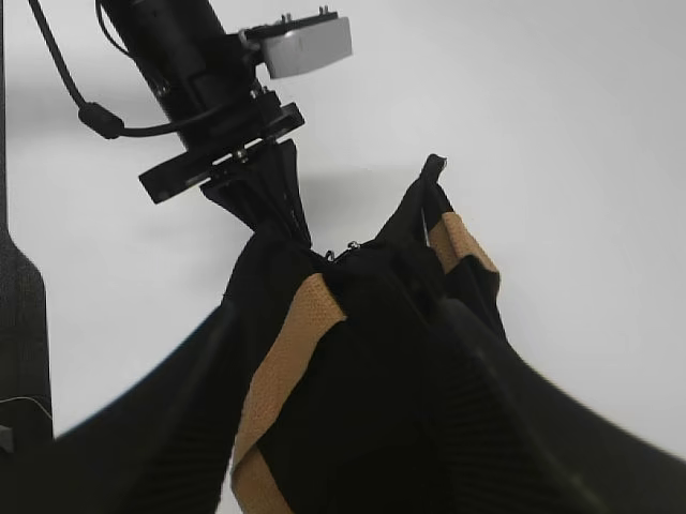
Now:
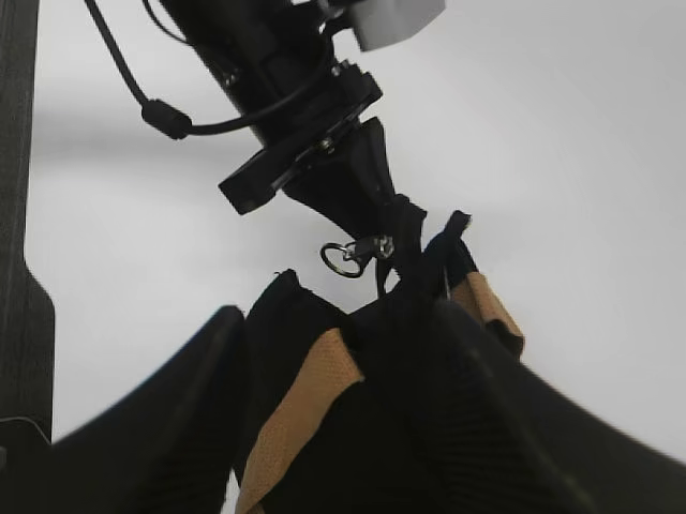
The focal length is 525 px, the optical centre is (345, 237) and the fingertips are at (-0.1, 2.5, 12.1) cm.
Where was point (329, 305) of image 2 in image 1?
[312, 253]
